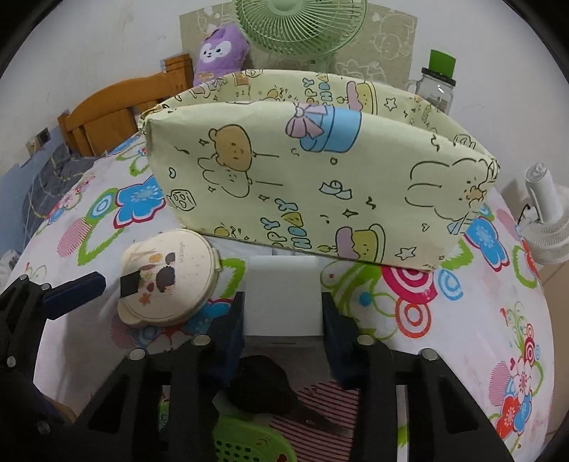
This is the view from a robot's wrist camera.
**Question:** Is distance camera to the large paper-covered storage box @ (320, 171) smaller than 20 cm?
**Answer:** yes

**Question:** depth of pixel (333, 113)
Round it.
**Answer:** The distance from the camera to pixel (333, 113) is 7 cm.

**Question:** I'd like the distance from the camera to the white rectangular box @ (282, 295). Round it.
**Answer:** As far as I can tell, the white rectangular box @ (282, 295) is 10 cm from the camera.

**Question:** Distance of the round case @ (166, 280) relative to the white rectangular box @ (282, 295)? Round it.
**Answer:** Straight-line distance, the white rectangular box @ (282, 295) to the round case @ (166, 280): 8 cm.

